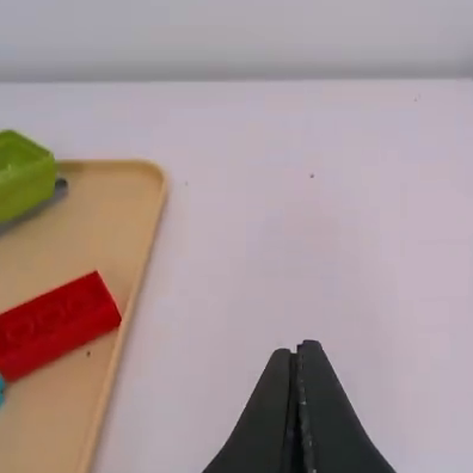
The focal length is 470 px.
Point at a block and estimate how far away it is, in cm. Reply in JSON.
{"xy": [62, 319], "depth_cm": 25.8}
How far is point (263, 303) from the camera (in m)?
0.30
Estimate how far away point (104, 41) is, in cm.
52.6
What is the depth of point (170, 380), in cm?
25.7
